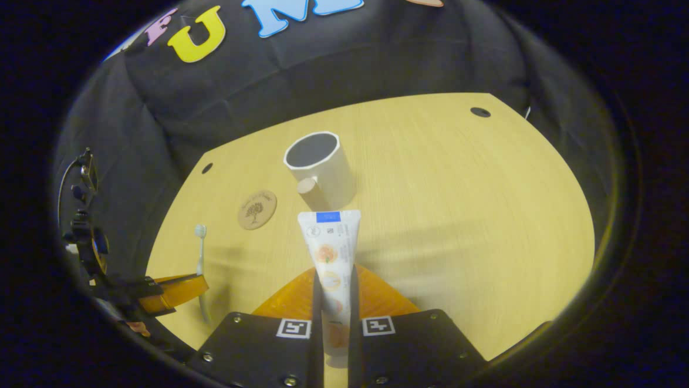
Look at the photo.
What distance is the spot at [250, 172] from the camera at (inches)?
16.5 inches.
What distance is the spot at [372, 300] from the camera at (inches)?
3.7 inches.
What distance is the spot at [348, 84] from the camera at (inches)?
19.3 inches.
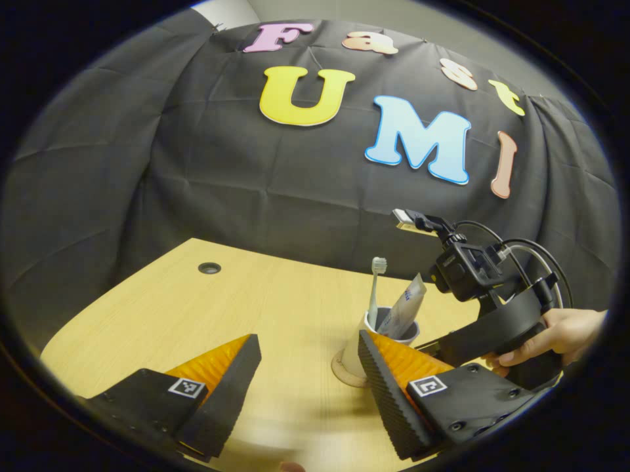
What distance is the spot at [375, 117] from the camera at (inches)?
24.3 inches.
What distance is the spot at [323, 389] from the camera at (inches)?
8.6 inches.
What distance is the spot at [321, 166] from the camera at (inches)?
26.2 inches.
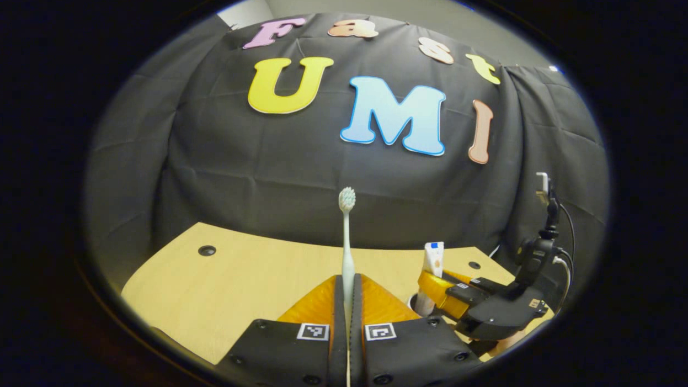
What distance is the spot at [308, 238] from the camera at (inches)?
26.4 inches.
What distance is the spot at [281, 157] from the camera at (inches)?
23.7 inches.
What distance is the spot at [239, 221] from the camera at (inches)?
24.7 inches.
